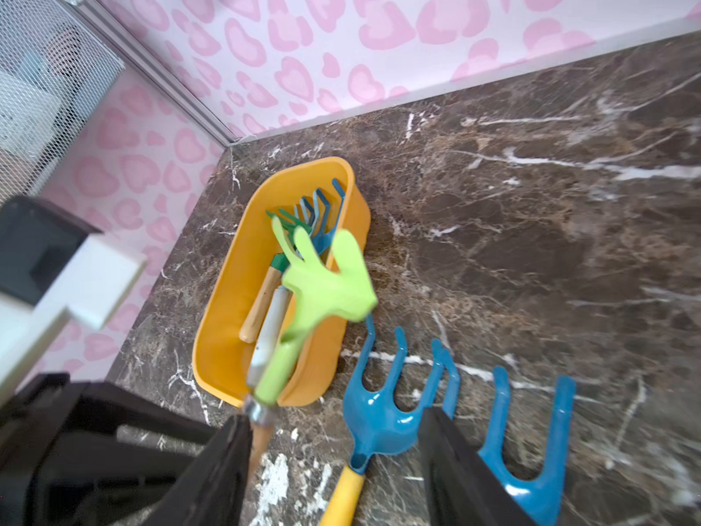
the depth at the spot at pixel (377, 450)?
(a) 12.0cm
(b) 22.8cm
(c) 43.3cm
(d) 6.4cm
b

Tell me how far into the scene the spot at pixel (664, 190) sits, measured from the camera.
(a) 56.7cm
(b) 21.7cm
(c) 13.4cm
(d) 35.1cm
b

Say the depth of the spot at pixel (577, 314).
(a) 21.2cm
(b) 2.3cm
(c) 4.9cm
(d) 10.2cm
a

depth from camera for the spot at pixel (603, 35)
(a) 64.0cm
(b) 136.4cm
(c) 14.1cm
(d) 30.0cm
d

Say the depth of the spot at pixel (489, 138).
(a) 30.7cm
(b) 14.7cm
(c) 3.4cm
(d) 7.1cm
a

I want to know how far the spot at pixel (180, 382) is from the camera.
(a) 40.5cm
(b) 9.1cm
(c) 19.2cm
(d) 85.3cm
a

